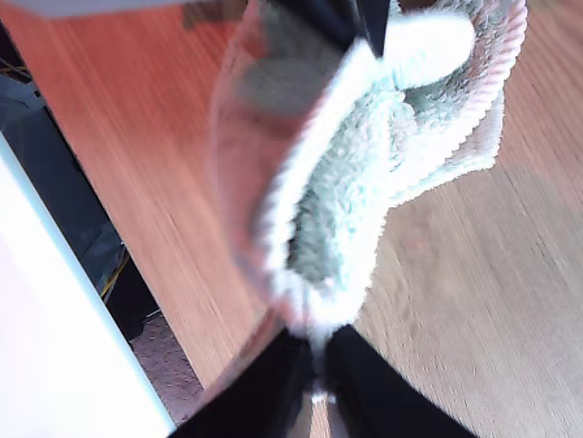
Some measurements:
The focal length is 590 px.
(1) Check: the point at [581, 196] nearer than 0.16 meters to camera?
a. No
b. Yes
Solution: a
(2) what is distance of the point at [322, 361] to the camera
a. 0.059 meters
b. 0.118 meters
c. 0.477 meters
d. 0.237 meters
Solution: b
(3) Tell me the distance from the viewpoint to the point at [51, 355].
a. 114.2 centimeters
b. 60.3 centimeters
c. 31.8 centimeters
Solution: c
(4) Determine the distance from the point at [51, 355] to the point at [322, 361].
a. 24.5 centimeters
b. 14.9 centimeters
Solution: a
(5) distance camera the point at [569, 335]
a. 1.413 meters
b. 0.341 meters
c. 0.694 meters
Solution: b
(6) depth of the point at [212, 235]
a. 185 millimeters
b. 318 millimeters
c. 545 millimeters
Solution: b
